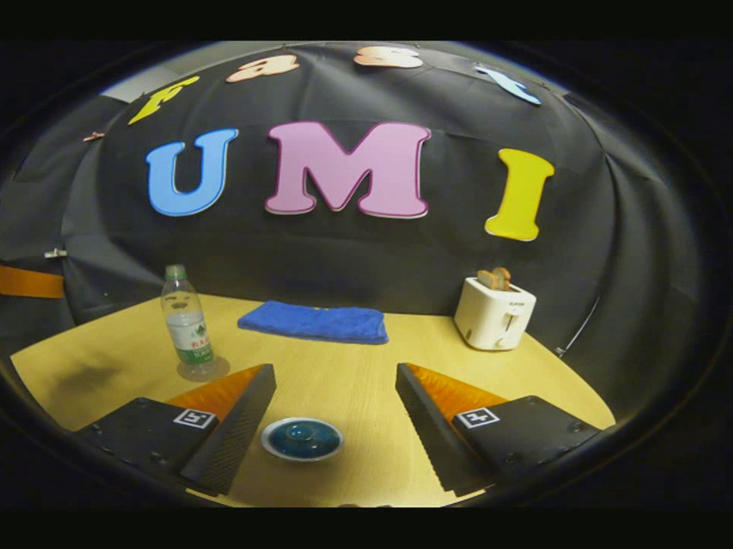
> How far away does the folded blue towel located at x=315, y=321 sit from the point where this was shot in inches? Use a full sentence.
Seen from the camera, the folded blue towel located at x=315, y=321 lies at a depth of 22.5 inches.
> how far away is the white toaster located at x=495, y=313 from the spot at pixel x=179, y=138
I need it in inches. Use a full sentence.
The spot at pixel x=179, y=138 and the white toaster located at x=495, y=313 are 40.0 inches apart.
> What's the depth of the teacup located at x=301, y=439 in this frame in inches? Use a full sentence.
In this image, the depth of the teacup located at x=301, y=439 is roughly 8.2 inches.
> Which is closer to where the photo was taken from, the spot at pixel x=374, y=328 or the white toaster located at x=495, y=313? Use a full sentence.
When the spot at pixel x=374, y=328 and the white toaster located at x=495, y=313 are compared by distance to the camera, the closer is the white toaster located at x=495, y=313.
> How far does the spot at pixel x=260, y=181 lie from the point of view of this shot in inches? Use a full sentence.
From where the picture was taken, the spot at pixel x=260, y=181 is about 21.2 inches away.
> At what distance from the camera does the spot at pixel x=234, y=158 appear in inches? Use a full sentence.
From the viewpoint of this photo, the spot at pixel x=234, y=158 is 20.3 inches away.
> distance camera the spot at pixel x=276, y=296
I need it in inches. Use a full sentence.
Relative to the camera, the spot at pixel x=276, y=296 sits at a depth of 26.2 inches.
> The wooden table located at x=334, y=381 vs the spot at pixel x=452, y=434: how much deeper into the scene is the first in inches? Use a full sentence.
Depth-wise, the wooden table located at x=334, y=381 exceeds the spot at pixel x=452, y=434 by 11.8 inches.
